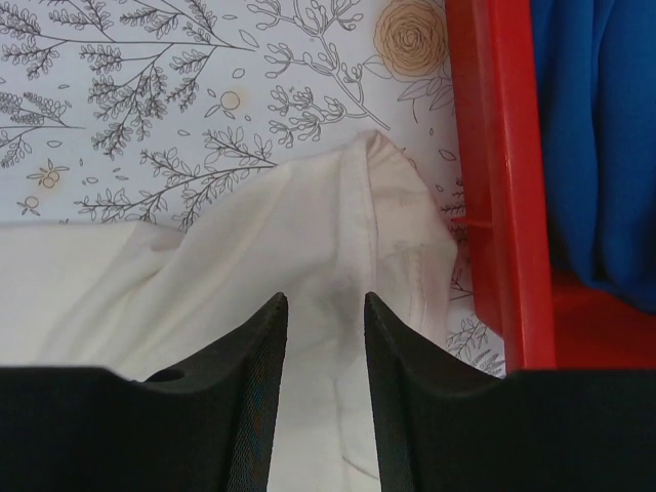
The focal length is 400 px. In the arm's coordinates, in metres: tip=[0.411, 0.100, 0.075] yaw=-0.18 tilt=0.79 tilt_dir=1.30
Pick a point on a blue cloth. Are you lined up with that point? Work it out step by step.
Blue cloth: pixel (596, 45)
Spot straight below the gripper: (316, 279)
Gap right in the picture ≈ 0.098 m
Gap up in the picture ≈ 0.093 m
Picture right, in the arm's axes = (cos(yaw), sin(yaw)) = (cos(-0.18), sin(-0.18)) = (0.984, -0.179)
Picture up, in the arm's axes = (-sin(yaw), cos(yaw)) = (0.179, 0.984)
Move = gap right × picture right + gap up × picture up = 0.098 × (0.984, -0.179) + 0.093 × (0.179, 0.984) = (0.113, 0.074) m
New position = tip + move = (0.411, 0.100) + (0.113, 0.074) = (0.524, 0.174) m
Distance to move = √(0.113² + 0.074²) = 0.135 m
Lined up (within 0.02 m)? 0.135 ≥ 0.02, so no
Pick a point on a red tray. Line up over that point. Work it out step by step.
Red tray: pixel (547, 325)
Spot straight below the gripper: (316, 279)
Gap right in the picture ≈ 0.078 m
Gap up in the picture ≈ -0.007 m
Picture right, in the arm's axes = (cos(yaw), sin(yaw)) = (cos(-0.18), sin(-0.18)) = (0.984, -0.179)
Picture up, in the arm's axes = (-sin(yaw), cos(yaw)) = (0.179, 0.984)
Move = gap right × picture right + gap up × picture up = 0.078 × (0.984, -0.179) + (-0.007) × (0.179, 0.984) = (0.075, -0.021) m
New position = tip + move = (0.411, 0.100) + (0.075, -0.021) = (0.486, 0.079) m
Distance to move = √(0.075² + (-0.021)²) = 0.078 m
Lined up to begin with (within 0.02 m)? 0.078 ≥ 0.02, so no
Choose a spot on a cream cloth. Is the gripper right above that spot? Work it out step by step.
Cream cloth: pixel (331, 228)
Spot straight below the gripper: (316, 279)
Gap right in the picture ≈ 0.008 m
Gap up in the picture ≈ 0.025 m
Picture right, in the arm's axes = (cos(yaw), sin(yaw)) = (cos(-0.18), sin(-0.18)) = (0.984, -0.179)
Picture up, in the arm's axes = (-sin(yaw), cos(yaw)) = (0.179, 0.984)
Move = gap right × picture right + gap up × picture up = 0.008 × (0.984, -0.179) + 0.025 × (0.179, 0.984) = (0.012, 0.023) m
New position = tip + move = (0.411, 0.100) + (0.012, 0.023) = (0.423, 0.123) m
Distance to move = √(0.012² + 0.023²) = 0.026 m
Lined up (within 0.02 m)? 0.026 ≥ 0.02, so no
